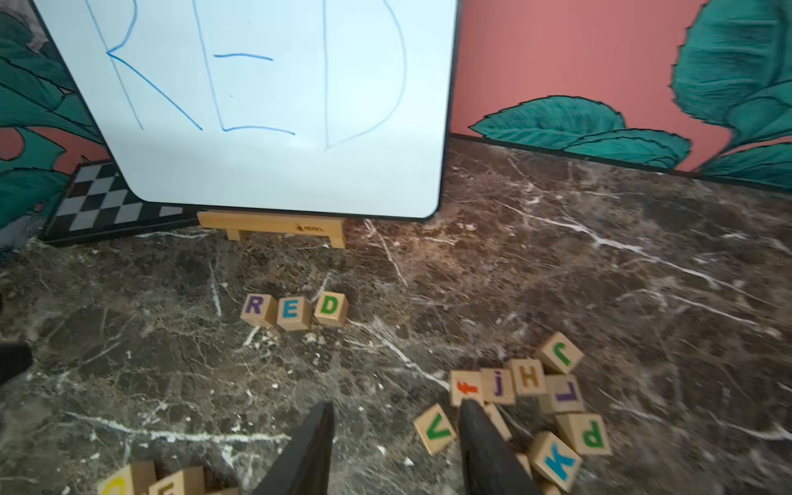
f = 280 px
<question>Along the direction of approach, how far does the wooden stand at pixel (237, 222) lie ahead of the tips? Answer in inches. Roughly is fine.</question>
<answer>11 inches</answer>
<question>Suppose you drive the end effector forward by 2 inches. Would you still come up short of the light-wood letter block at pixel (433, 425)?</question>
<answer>yes</answer>
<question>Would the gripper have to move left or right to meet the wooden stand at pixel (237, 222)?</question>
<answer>left</answer>
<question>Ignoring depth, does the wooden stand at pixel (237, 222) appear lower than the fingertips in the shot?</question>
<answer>no</answer>
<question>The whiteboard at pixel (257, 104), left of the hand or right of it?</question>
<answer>left</answer>
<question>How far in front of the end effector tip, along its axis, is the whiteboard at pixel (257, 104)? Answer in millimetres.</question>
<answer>269 millimetres</answer>
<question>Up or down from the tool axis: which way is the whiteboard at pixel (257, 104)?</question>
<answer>up</answer>
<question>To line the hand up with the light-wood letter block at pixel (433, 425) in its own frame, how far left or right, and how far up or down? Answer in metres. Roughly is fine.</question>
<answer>right 0.04 metres, down 0.16 metres</answer>
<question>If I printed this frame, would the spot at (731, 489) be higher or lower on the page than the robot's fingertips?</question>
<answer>lower</answer>
